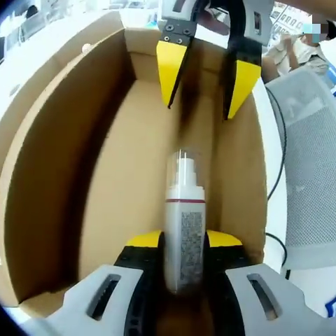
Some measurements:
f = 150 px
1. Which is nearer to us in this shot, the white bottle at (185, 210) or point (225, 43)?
the white bottle at (185, 210)
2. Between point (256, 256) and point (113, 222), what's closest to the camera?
point (256, 256)
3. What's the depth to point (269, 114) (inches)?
9.4 inches
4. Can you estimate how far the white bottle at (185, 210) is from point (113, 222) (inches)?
3.0 inches
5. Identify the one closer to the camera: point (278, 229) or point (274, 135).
point (278, 229)
